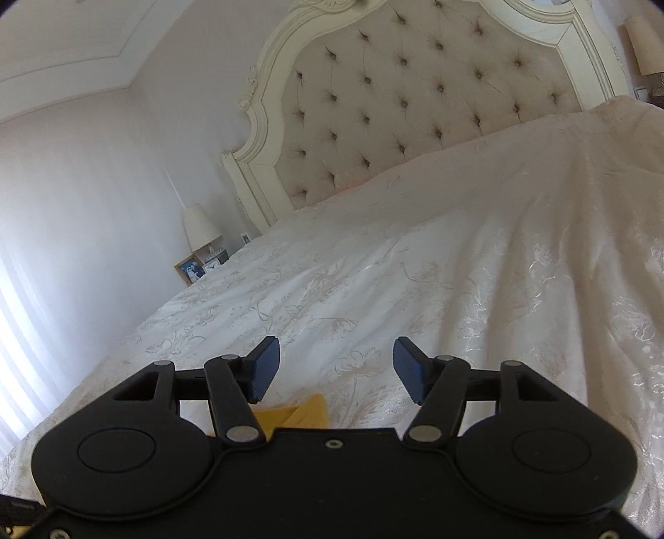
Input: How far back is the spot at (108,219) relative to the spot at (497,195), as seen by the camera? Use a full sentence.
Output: The additional distance from the camera to the spot at (108,219), beyond the spot at (497,195), is 33.8 in.
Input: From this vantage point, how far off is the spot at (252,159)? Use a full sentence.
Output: The spot at (252,159) lies at roughly 53.3 in from the camera.
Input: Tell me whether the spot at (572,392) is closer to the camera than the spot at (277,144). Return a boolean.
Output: True
